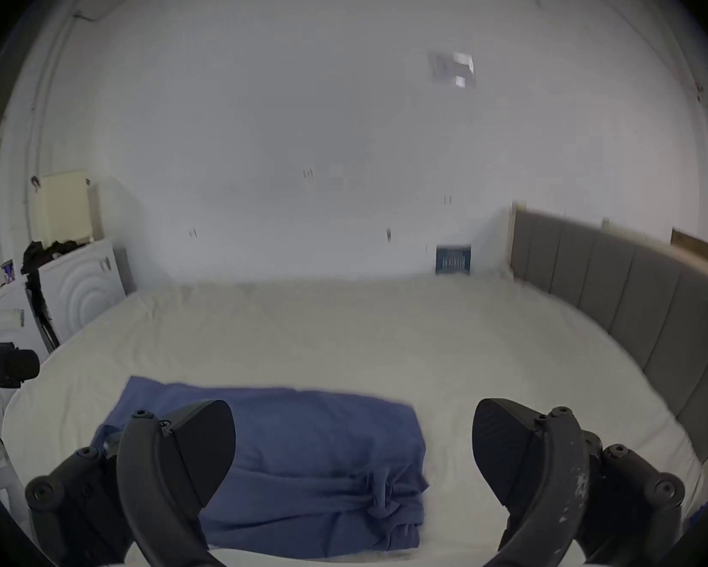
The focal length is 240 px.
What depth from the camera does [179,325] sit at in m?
0.683

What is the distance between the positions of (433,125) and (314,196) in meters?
0.617

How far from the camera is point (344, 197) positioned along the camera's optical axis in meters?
1.008

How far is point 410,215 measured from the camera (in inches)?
40.58

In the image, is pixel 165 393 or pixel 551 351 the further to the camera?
pixel 551 351

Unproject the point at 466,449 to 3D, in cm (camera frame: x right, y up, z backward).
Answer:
(17.4, -25.6, -29.2)

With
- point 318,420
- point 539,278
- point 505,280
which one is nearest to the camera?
point 318,420

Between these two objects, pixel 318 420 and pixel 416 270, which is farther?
pixel 416 270

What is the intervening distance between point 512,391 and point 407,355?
0.245 meters

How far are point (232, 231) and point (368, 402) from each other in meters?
1.010

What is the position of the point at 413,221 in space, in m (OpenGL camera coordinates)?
(0.262, 0.274, -1.039)

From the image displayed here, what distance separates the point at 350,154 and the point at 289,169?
270mm

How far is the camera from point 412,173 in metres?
0.968

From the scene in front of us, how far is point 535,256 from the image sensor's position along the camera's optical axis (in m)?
0.780

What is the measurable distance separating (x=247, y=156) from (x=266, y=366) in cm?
91.6

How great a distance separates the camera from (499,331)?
0.567 meters

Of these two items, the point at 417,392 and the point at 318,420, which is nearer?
the point at 318,420

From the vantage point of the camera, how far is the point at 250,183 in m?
0.981

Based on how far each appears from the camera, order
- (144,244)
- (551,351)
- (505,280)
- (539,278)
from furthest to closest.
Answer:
(144,244), (505,280), (539,278), (551,351)

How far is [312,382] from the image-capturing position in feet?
1.522

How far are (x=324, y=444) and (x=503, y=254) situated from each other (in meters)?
1.163

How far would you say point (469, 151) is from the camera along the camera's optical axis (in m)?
0.917

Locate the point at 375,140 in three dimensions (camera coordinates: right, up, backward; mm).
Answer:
(89, 609, -918)
